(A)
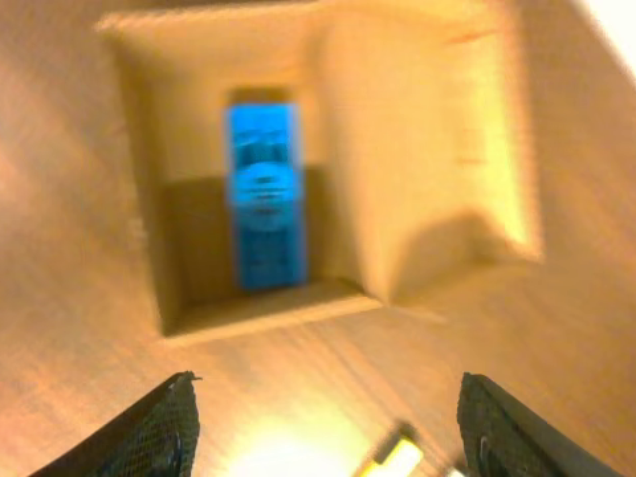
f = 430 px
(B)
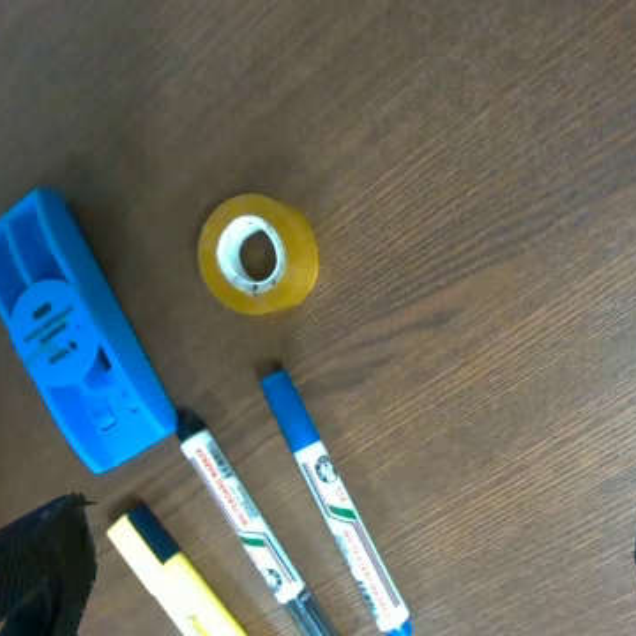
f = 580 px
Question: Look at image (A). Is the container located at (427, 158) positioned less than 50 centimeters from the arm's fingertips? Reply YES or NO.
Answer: YES

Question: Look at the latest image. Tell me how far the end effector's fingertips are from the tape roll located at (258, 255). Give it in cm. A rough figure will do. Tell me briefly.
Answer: About 21 centimeters from the tape roll located at (258, 255).

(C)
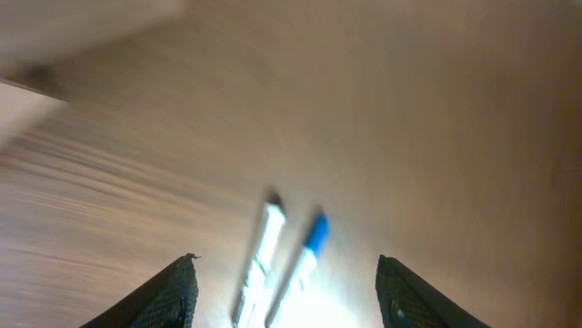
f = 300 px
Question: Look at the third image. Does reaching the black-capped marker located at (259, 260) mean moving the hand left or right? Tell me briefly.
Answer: Left.

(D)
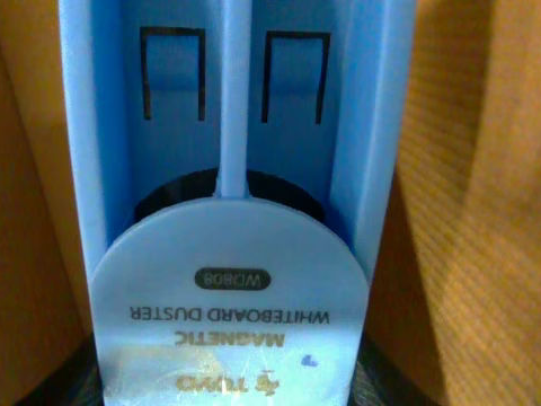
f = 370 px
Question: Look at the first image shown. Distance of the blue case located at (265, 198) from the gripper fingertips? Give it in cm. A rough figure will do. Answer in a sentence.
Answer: The fingertips are 27 centimeters from the blue case located at (265, 198).

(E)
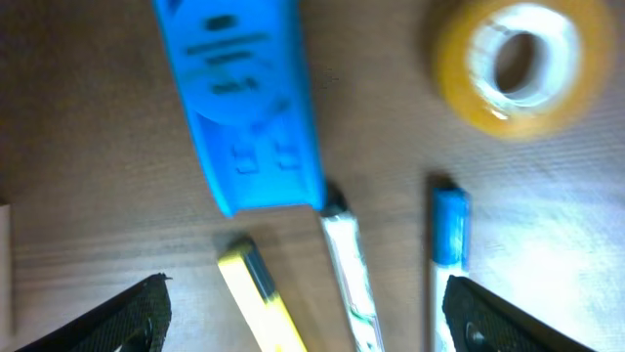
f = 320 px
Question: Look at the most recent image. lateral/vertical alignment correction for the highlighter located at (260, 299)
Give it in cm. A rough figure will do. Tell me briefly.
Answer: Roughly 3 centimeters to the left and 7 centimeters down.

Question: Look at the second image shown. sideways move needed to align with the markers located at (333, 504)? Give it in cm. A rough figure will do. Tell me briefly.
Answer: 2 centimeters to the left, approximately.

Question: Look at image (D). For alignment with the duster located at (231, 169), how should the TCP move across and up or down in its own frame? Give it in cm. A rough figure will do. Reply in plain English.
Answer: 0 centimeters to the right and 5 centimeters up to line up with the duster located at (231, 169).

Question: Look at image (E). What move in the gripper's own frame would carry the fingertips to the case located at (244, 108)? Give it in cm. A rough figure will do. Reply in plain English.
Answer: 3 centimeters to the left, 4 centimeters up and 6 centimeters forward from the fingertips.

